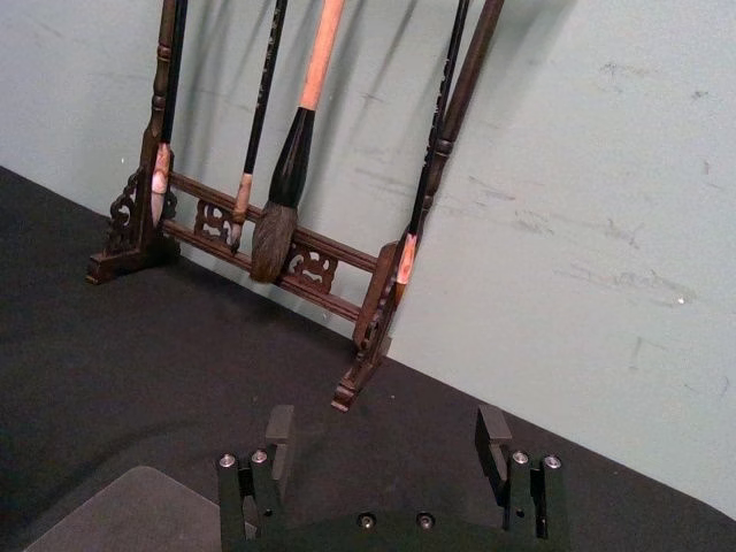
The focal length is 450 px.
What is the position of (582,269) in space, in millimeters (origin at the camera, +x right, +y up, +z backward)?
(166, 5, -344)

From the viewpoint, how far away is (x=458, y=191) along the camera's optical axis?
0.366 m

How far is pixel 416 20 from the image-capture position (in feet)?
1.133

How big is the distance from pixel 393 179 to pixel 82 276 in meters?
0.293

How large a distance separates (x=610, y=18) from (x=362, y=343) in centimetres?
28.0

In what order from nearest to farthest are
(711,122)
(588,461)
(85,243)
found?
(711,122)
(588,461)
(85,243)

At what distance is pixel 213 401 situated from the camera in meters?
0.313

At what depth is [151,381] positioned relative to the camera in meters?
0.314

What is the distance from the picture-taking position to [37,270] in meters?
0.396

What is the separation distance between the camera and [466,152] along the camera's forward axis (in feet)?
1.166

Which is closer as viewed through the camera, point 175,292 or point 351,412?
point 351,412

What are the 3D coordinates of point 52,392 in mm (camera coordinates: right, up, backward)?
(-196, -73, -281)

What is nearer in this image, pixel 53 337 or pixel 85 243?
pixel 53 337

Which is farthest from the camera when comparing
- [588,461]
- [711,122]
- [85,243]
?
[85,243]

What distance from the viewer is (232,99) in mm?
428

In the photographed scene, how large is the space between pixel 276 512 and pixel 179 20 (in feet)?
1.200

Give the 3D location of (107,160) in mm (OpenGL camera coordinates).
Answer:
(-295, 133, -514)

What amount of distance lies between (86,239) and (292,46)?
29.1 cm

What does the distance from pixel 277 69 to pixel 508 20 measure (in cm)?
19.6

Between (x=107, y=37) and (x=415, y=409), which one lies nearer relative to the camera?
(x=415, y=409)

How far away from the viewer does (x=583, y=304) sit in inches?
13.78

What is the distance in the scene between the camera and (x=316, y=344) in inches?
16.32

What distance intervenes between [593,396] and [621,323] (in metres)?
0.066
